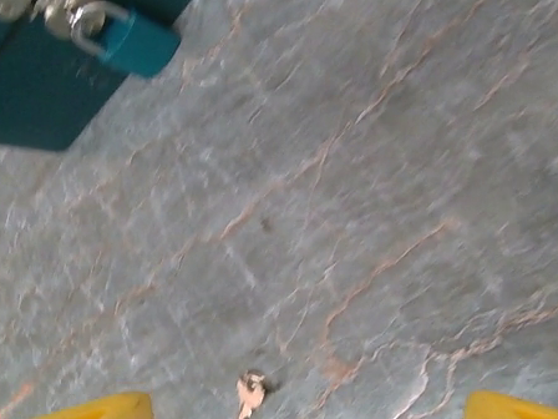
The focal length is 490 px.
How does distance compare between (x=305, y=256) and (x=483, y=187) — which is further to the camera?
(x=305, y=256)

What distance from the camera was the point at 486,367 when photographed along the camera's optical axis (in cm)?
15.1

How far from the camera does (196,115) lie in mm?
210

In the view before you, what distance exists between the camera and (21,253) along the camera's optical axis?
27.1cm

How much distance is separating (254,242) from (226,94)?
0.062 metres

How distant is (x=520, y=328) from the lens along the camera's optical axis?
14.6 centimetres

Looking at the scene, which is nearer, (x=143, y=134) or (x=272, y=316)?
(x=272, y=316)

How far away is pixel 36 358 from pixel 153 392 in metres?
0.085

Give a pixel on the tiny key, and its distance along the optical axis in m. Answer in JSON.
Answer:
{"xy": [247, 399], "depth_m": 0.197}

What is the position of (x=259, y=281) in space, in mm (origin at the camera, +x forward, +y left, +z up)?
(194, 8, -29)

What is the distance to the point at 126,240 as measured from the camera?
231 mm

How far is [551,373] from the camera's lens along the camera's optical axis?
0.141 m

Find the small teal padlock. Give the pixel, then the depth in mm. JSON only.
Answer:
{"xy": [132, 41], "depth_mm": 199}

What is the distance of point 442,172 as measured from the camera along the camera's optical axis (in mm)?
159

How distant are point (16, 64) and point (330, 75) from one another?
11.8 centimetres

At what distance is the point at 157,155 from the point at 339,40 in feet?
0.312

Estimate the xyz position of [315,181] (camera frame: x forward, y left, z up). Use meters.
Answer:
(0.182, -0.014, 0.010)

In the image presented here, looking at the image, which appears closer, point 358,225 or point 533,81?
point 533,81

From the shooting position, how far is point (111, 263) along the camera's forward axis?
0.775 ft
